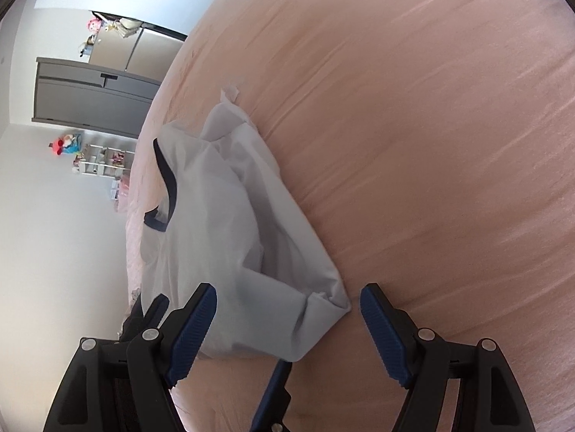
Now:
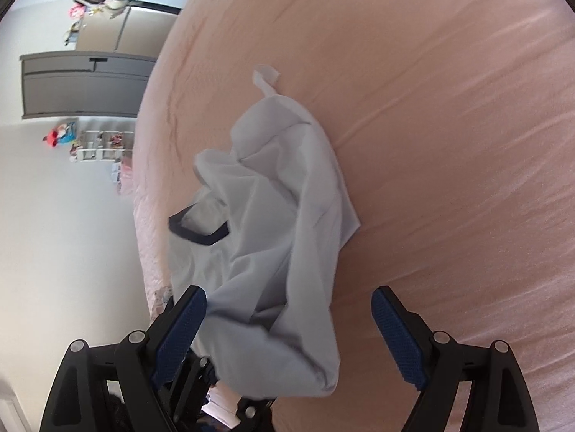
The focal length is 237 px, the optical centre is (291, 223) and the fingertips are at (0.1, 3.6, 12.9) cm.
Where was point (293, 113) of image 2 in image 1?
[236, 116]
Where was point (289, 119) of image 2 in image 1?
[234, 122]
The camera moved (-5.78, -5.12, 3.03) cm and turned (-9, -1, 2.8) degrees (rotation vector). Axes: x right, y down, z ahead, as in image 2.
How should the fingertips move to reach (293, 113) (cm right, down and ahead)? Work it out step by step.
In image 1: (236, 116)
Lens distortion: too large to triangulate
Estimated depth ≈ 16.6 cm
Right of the camera ≈ 0.2 cm
Down from the camera ≈ -8.3 cm
Offset = (right, down, depth) - fingertips = (0.2, -8.3, 16.6) - (0.1, 3.6, 12.9) = (0.1, -11.9, 3.7) cm
Would the fingertips close on that exact spot? no
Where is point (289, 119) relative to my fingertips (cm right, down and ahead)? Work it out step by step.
In image 1: (234, 122)
Lens distortion: too large to triangulate
Estimated depth ≈ 16.9 cm
Right of the camera ≈ -0.1 cm
Down from the camera ≈ -7.9 cm
Offset = (right, down, depth) - fingertips = (-0.1, -7.9, 16.9) - (0.1, 3.6, 12.9) = (-0.2, -11.5, 4.0) cm
Would the fingertips close on that exact spot? no
